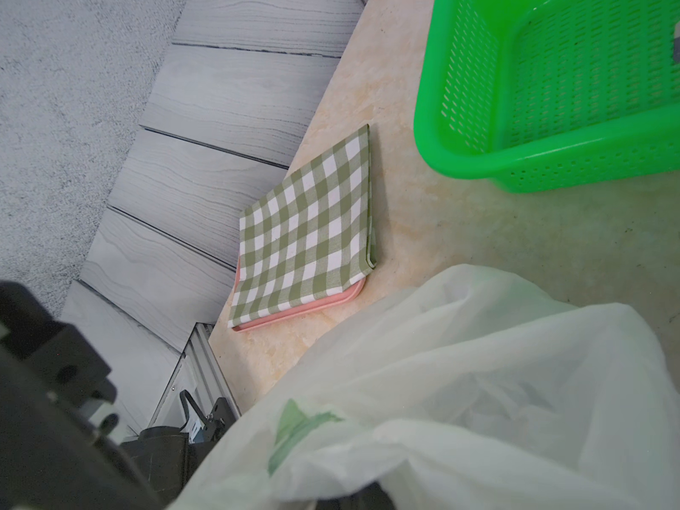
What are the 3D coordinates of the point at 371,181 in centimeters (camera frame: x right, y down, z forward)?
(4.4, -9.1, 38.9)

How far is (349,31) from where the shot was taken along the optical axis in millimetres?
587

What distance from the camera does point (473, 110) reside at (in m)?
0.26

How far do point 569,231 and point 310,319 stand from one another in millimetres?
292

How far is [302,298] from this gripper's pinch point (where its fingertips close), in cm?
29.4

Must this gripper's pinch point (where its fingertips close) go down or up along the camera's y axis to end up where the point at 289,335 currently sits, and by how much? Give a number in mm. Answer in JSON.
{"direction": "down", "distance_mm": 51}

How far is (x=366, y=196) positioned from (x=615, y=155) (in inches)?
9.31

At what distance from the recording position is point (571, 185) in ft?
0.70

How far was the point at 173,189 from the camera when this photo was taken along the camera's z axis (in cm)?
51.9

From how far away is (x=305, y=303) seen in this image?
37.8 centimetres

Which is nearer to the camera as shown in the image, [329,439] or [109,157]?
[329,439]

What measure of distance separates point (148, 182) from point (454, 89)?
48.6 cm

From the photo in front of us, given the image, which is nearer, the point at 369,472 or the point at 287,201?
the point at 369,472

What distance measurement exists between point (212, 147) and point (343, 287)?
14.37 inches

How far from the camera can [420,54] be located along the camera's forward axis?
0.40m

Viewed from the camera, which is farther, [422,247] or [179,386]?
[179,386]

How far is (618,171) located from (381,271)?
0.21 meters

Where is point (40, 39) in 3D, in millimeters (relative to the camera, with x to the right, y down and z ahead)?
(-371, -249, 394)

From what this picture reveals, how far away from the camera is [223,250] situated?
1.934 feet

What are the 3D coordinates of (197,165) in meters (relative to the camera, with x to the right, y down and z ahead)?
(-0.248, -0.144, 0.526)

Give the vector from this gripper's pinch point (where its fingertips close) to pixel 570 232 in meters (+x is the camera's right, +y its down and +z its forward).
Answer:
(0.175, -0.072, 0.122)

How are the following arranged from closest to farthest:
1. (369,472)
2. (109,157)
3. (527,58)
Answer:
(369,472)
(527,58)
(109,157)

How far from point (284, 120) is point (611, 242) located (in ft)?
1.76

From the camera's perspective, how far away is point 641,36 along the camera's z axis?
22.0cm

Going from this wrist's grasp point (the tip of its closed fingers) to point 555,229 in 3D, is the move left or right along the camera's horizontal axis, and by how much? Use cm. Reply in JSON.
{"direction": "right", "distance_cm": 16.8}

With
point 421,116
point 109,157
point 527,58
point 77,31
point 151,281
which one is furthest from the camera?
point 151,281

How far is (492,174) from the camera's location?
18.2cm
